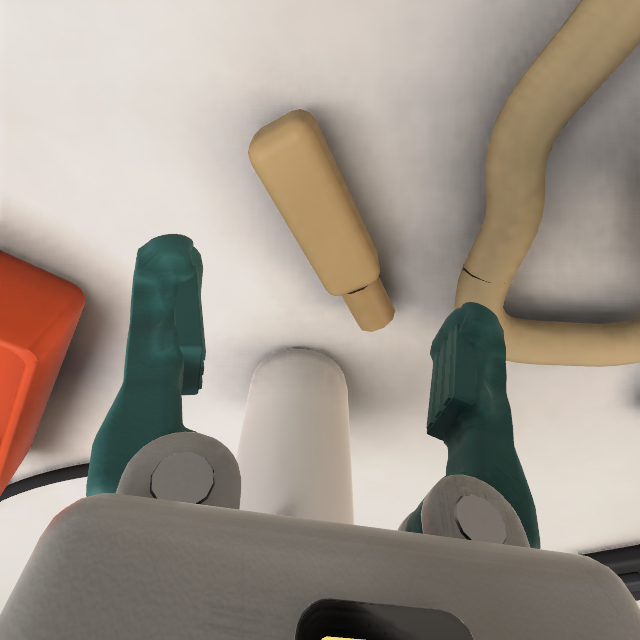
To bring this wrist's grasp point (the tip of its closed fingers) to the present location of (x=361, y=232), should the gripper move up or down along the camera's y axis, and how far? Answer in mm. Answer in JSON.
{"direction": "up", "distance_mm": 36}

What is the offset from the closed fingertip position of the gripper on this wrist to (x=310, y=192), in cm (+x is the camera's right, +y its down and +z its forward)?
(-0.6, -5.0, 5.6)

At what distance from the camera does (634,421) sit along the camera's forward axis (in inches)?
12.90

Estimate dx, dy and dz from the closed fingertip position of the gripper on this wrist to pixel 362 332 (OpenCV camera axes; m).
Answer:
(0.027, 0.015, 0.148)

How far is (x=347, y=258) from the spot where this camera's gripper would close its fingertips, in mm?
82

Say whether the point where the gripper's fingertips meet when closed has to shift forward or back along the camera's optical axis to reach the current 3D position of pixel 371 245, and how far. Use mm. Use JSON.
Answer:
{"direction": "forward", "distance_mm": 86}

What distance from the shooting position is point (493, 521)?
0.07 m

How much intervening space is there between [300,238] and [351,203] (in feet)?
0.10

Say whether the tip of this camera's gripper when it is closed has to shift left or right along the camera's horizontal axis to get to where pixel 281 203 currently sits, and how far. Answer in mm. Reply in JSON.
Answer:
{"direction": "left", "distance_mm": 19}

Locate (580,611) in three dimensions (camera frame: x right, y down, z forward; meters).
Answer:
(0.030, 0.034, 0.047)

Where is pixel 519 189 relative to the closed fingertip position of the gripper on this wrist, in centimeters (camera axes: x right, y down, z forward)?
(8.6, -5.1, 5.6)

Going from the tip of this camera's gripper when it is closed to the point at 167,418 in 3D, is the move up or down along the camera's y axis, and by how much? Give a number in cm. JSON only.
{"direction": "down", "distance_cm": 2.4}

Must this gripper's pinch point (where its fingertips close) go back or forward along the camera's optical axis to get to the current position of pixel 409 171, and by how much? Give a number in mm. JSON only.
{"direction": "forward", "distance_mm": 80}

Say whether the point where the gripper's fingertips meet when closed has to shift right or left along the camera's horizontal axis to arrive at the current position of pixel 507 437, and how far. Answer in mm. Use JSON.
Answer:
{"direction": "right", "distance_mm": 39}

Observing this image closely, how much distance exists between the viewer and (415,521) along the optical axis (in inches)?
2.93

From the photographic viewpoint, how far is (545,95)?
0.15m

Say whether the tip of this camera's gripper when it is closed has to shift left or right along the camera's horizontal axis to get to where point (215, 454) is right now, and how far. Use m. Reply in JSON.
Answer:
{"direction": "left", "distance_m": 0.019}

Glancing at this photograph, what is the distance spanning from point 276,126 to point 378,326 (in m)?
0.12

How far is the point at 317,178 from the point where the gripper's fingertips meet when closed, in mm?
76

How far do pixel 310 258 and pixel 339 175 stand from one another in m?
0.04
